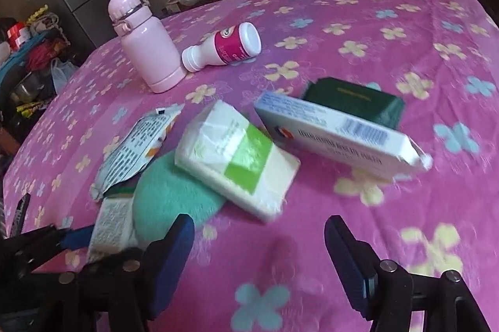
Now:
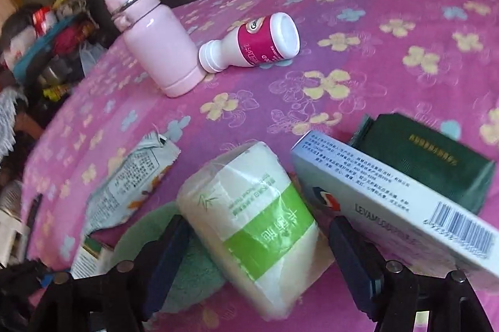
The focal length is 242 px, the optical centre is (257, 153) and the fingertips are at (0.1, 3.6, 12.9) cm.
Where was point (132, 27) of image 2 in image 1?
[130, 33]
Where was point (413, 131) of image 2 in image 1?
[339, 85]
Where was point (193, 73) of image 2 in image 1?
[177, 72]
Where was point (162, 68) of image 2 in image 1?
[153, 67]
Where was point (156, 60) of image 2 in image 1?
[148, 61]
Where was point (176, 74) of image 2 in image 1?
[164, 72]
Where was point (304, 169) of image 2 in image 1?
[265, 116]
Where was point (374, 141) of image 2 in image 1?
[314, 95]
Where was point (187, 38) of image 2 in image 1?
[172, 44]
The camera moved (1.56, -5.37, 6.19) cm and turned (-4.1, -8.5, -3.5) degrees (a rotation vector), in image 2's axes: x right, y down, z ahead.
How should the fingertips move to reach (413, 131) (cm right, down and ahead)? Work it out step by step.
Same point in image 1: (339, 85)
Lens distortion: noticeable, but triangulation still works here
With the camera's turn undone = (339, 85) rotated by (4.1, 8.5, 3.5) degrees = (389, 67)
Parallax in y = 67 - 131 = -64 px
Pixels from centre = 67 - 153 = -86 px
Depth = (focal length * move down - pixels from centre * move ahead) / parallax = (242 * (-5.37) - (-86) * 6.19) / (-64) = (-1299.54 - (-532.34)) / (-64) = -767.2 / (-64) = 12.0 cm
Right of the camera ≈ 9.2 cm
Down from the camera ≈ -1.3 cm
From the fingertips = (right, down, depth) - fingertips = (9.2, -1.3, 12.0) - (0.1, 3.6, 12.9) = (9.1, -4.9, -0.9) cm
Would closing now pinch that exact spot? no
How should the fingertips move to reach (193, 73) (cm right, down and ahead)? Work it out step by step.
Same point in image 1: (177, 72)
Lens distortion: too large to triangulate
Estimated depth ≈ 27.0 cm
Right of the camera ≈ -7.6 cm
Down from the camera ≈ -9.6 cm
From the fingertips = (right, down, depth) - fingertips = (-7.6, -9.6, 27.0) - (0.1, 3.6, 12.9) = (-7.7, -13.2, 14.1) cm
Would closing now pinch that exact spot? no
